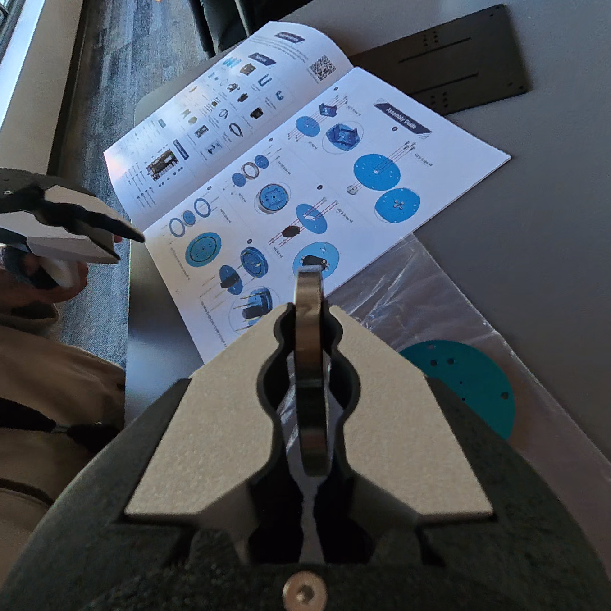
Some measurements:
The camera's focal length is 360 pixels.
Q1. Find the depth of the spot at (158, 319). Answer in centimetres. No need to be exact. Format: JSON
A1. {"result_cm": 34}

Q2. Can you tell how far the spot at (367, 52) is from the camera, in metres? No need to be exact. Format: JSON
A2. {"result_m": 0.42}

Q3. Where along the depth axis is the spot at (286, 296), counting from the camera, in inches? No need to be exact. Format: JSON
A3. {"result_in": 12}

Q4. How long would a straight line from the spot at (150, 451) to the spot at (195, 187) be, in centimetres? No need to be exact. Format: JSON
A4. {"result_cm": 38}

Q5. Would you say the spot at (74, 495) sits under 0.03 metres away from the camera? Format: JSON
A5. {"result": false}

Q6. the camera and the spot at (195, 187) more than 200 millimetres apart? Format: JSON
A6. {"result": true}

